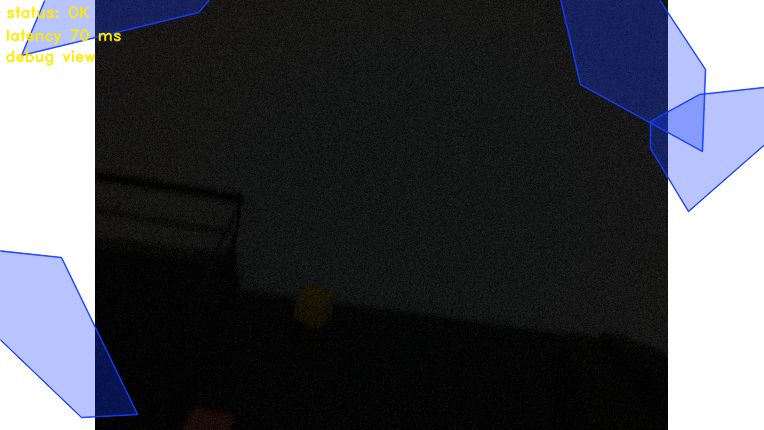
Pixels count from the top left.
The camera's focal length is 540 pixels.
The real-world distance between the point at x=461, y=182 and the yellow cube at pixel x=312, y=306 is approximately 9.3 inches.
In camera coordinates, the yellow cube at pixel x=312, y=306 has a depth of 26.0 inches.
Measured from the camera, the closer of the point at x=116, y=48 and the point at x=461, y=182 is the point at x=116, y=48.
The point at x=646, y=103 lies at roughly 24.1 inches from the camera.
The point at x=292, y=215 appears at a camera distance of 27.1 inches.
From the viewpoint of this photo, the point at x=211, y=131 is 24.7 inches away.
